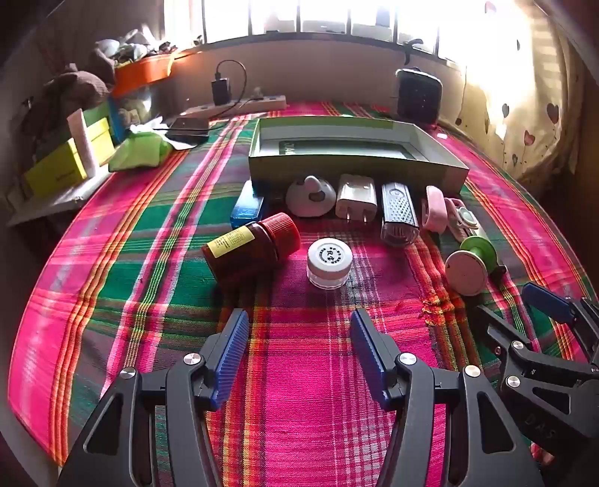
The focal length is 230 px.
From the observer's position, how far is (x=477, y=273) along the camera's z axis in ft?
0.379

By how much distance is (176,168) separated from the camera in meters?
0.261

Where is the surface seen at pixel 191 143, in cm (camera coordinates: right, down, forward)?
(-17.0, -17.5, 30.5)

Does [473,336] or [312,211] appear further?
[312,211]

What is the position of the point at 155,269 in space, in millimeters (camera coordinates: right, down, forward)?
(-107, 11, 149)

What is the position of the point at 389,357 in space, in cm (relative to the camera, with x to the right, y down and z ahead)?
(3.3, 3.8, 7.4)

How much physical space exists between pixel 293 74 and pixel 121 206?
570mm

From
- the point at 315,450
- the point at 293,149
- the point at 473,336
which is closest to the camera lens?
the point at 315,450

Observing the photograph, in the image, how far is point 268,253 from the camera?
131 mm

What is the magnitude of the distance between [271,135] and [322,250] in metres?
0.237

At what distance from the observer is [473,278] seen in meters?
0.119

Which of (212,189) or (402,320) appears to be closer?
(402,320)

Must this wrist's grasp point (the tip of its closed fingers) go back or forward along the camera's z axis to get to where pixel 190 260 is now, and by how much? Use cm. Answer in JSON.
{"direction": "forward", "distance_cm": 2.4}

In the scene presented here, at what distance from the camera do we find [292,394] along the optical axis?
0.319ft

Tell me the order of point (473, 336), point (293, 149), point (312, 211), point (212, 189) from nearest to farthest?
1. point (473, 336)
2. point (312, 211)
3. point (212, 189)
4. point (293, 149)

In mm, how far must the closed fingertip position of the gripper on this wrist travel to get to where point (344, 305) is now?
27

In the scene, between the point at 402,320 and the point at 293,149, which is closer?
the point at 402,320

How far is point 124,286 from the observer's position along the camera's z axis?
0.138m

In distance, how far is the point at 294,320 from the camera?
0.411ft

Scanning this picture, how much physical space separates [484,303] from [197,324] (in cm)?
19.5

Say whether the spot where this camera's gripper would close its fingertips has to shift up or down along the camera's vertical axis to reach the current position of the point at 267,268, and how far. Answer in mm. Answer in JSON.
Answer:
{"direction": "up", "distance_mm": 27}

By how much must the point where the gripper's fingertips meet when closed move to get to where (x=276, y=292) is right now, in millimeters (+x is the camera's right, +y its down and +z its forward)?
(-13, -12, 7)

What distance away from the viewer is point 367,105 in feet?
1.727

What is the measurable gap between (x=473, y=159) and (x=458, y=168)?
21.9 centimetres

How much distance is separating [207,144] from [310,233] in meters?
0.254

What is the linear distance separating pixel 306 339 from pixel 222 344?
4.9 cm

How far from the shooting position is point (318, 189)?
0.579ft
